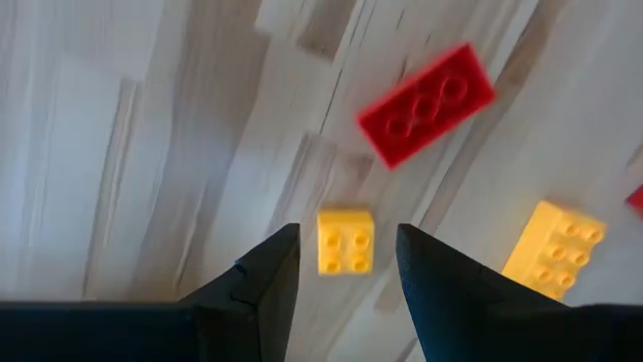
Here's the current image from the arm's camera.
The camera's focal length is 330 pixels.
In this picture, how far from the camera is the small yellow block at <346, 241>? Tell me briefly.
18.7 centimetres or so.

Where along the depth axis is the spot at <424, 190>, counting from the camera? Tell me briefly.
About 20.0 centimetres.

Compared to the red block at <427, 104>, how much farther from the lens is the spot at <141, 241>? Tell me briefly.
4.2 centimetres farther.

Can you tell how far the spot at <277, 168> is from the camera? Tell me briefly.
About 19.2 centimetres.

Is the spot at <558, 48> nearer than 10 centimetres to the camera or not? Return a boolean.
false

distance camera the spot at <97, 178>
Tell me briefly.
Looks like 19.1 centimetres.

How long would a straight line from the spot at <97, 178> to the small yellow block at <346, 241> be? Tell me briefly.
~15.1 centimetres

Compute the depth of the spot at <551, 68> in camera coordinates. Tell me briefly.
18.4 centimetres.

